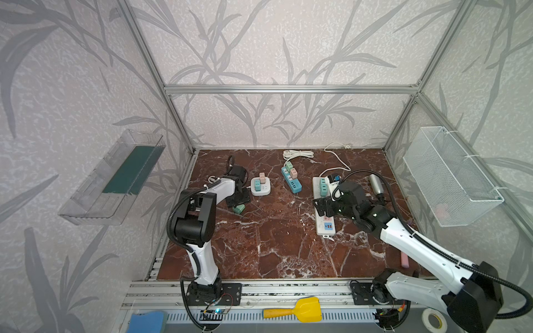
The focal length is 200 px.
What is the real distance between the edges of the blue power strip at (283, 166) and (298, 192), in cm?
16.4
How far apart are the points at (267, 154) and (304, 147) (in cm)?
24.0
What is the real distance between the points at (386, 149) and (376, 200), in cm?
40.7
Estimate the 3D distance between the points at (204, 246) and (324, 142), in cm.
94.1
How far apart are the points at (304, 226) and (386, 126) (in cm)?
75.2
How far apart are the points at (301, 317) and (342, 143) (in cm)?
93.1
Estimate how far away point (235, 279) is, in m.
0.80
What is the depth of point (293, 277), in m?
0.80
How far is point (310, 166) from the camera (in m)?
1.17
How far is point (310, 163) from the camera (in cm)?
118.0
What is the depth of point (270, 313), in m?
0.69
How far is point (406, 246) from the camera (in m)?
0.50
